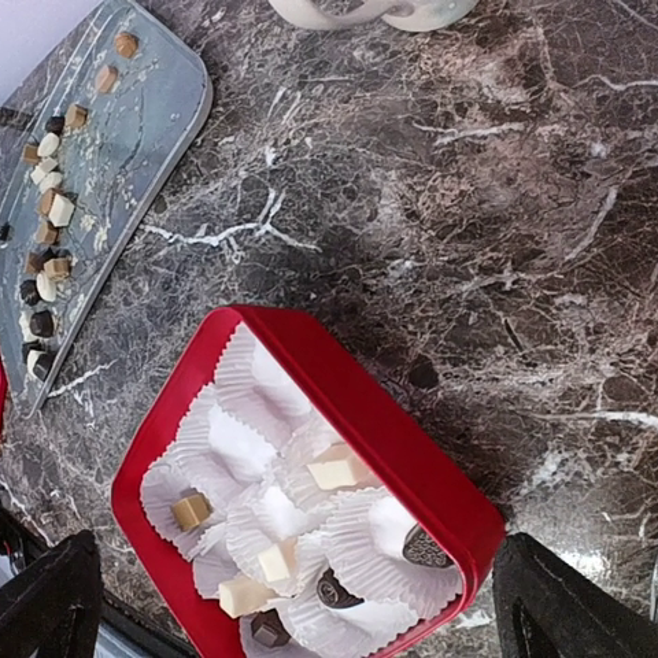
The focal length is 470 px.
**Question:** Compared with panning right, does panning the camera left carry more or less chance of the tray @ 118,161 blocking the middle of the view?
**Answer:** More.

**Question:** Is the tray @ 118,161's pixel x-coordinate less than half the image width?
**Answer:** Yes.

